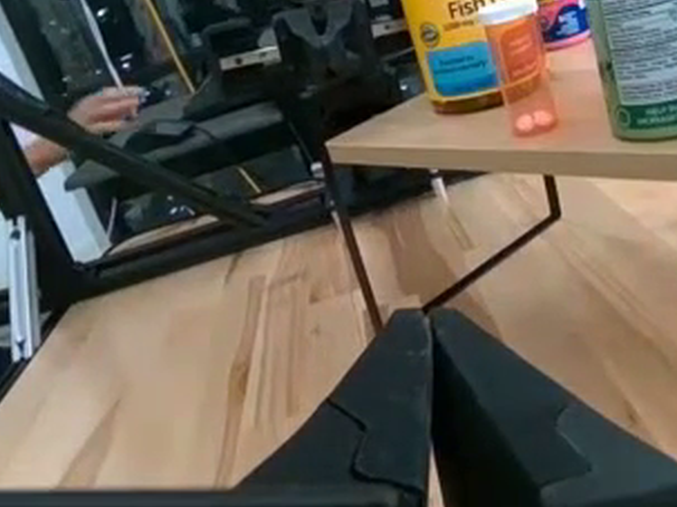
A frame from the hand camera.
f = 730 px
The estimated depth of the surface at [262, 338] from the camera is 568 mm.
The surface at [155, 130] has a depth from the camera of 1195 mm.
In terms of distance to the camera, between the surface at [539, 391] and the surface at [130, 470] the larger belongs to the surface at [130, 470].
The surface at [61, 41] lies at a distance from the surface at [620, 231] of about 3512 mm.
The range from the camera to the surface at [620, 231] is 538 mm.
